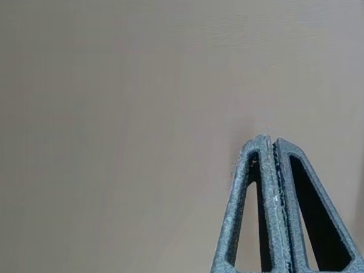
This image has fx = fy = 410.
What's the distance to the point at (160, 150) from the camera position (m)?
0.484 metres
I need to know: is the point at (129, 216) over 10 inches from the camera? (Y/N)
Y
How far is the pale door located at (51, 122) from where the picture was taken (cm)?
46.4 centimetres
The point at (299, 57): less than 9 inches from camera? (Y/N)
N
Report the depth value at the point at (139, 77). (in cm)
43.5 centimetres
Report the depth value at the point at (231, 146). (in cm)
48.1 centimetres
